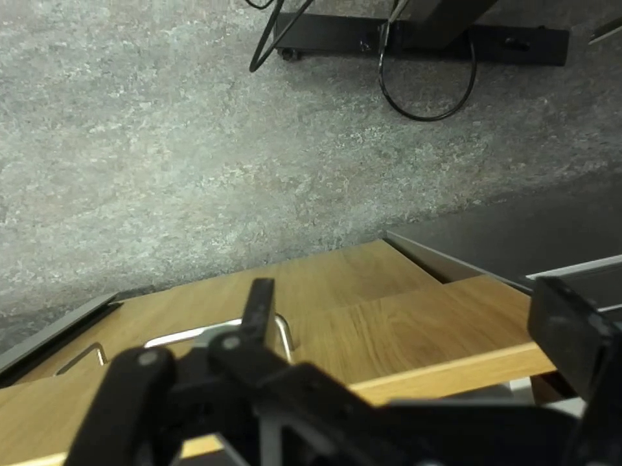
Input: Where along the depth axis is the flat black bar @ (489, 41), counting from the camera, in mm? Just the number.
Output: 980
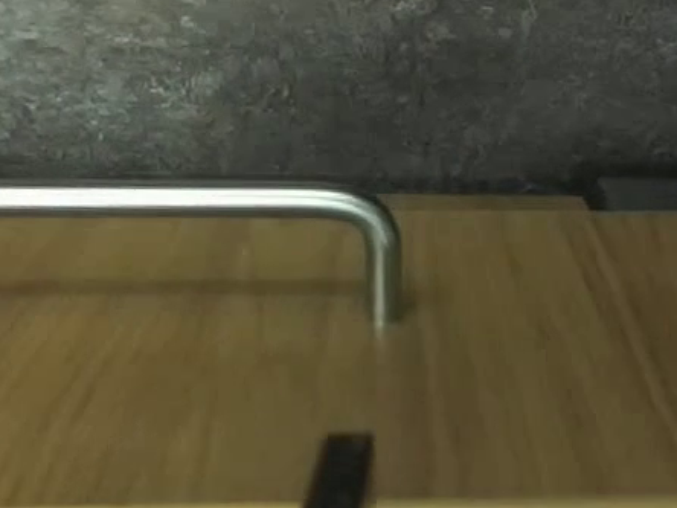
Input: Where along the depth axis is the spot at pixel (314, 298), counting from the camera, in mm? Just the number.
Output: 264
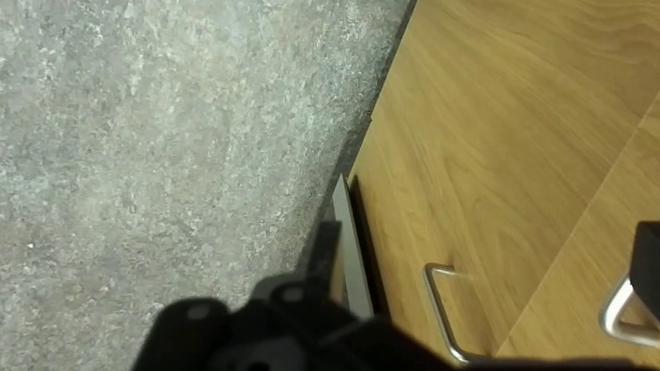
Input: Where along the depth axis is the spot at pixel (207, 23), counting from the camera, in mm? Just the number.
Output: 879
